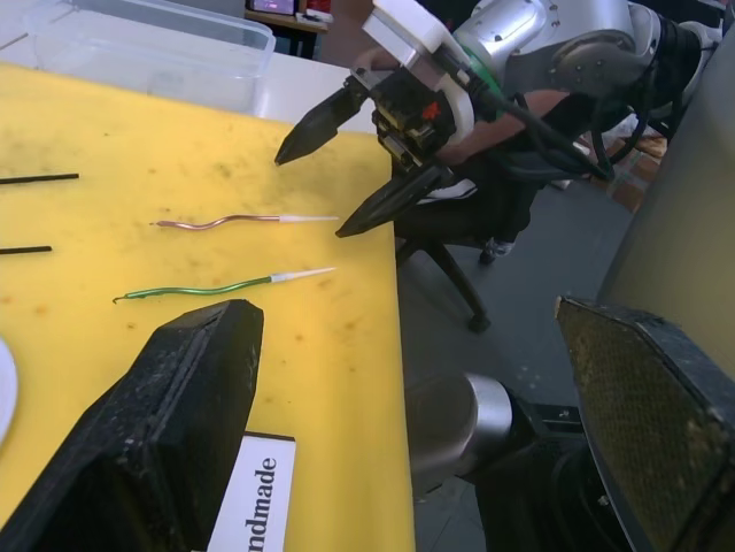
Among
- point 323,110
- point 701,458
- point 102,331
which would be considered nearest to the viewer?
point 701,458

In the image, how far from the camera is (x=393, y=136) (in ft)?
1.027

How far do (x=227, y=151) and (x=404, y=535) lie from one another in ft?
1.007

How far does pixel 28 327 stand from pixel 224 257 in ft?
0.351

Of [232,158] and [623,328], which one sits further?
[232,158]

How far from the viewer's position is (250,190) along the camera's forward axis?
0.339 m

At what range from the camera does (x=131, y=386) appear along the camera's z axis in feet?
0.206

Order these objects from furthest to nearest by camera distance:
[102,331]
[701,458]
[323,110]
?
[323,110] > [102,331] > [701,458]

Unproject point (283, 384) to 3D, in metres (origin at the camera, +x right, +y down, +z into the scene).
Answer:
(-0.043, 0.056, 0.230)

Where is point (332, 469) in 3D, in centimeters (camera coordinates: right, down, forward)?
(-1.6, 8.8, 20.3)

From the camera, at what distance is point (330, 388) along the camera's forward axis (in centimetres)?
23.6

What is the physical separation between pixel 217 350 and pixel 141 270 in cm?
21.6

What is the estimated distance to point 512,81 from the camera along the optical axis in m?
0.297

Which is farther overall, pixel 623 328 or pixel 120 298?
pixel 120 298

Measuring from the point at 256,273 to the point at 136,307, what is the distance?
0.071 m

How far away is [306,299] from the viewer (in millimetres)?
275

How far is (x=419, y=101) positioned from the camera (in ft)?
0.932

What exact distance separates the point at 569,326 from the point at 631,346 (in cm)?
2.3

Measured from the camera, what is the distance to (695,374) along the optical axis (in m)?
0.064

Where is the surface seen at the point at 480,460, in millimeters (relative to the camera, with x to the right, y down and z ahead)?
(98, 160, 388)

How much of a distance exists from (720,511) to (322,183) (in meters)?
0.336

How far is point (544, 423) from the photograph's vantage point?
38.3 cm
